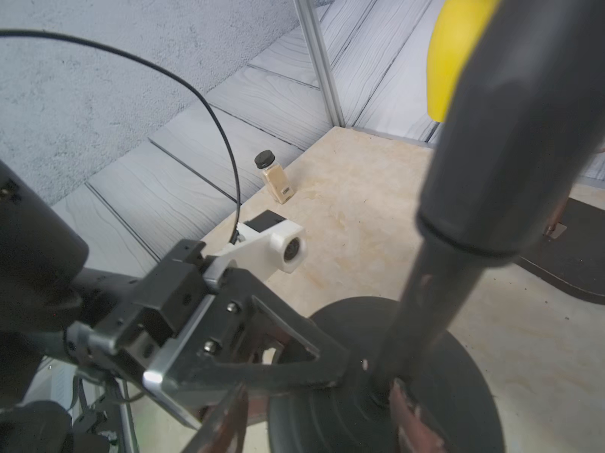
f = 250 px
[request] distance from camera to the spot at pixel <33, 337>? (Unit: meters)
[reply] 0.152 meters
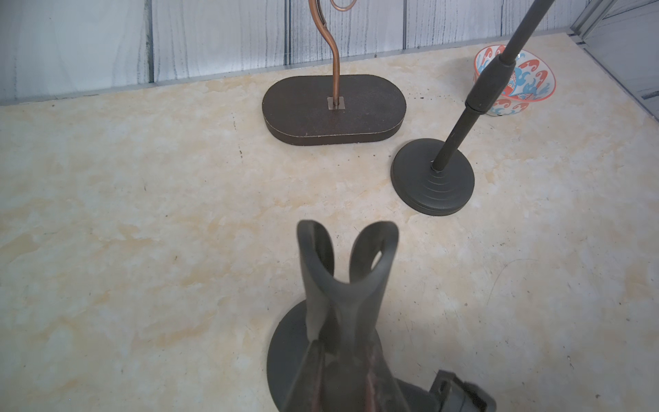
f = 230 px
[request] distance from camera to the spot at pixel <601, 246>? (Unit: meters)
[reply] 0.297 meters
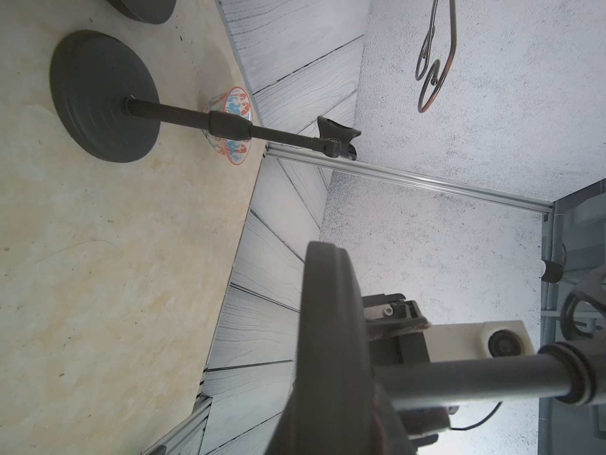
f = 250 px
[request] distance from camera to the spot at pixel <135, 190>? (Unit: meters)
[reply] 0.360 meters
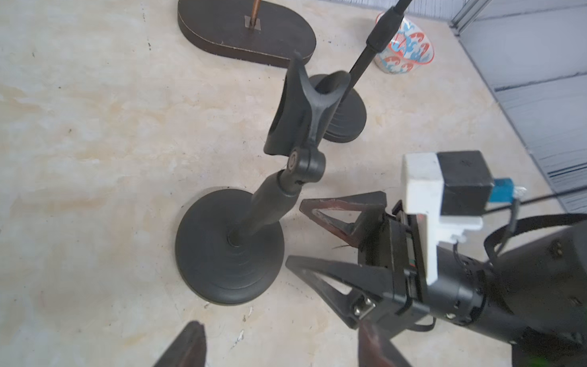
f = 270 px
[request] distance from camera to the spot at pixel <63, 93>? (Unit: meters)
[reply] 0.281 meters
